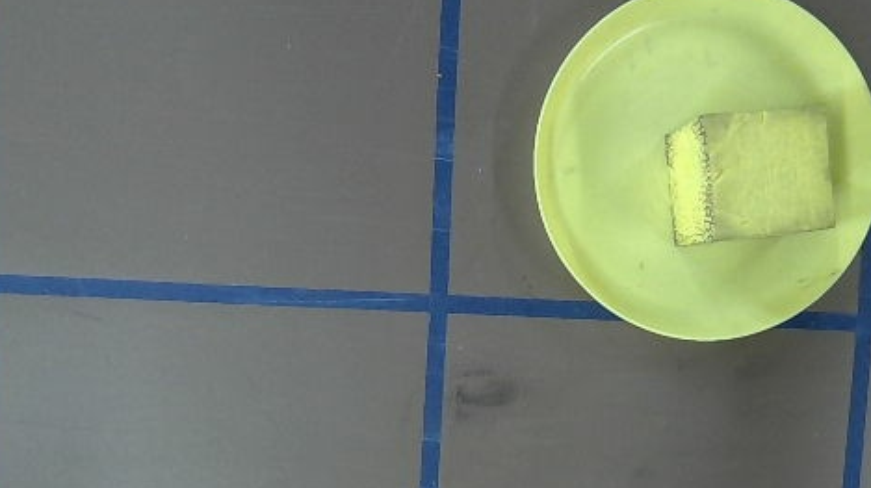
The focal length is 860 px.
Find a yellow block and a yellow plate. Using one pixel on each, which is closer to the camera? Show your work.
Yellow block: at (756, 175), depth ≈ 40.4 cm
Yellow plate: at (604, 140), depth ≈ 45.9 cm
Depths: 40.4 < 45.9
Closer: yellow block
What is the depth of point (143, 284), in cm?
45.3
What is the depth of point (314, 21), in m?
0.447
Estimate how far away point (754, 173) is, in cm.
40.4
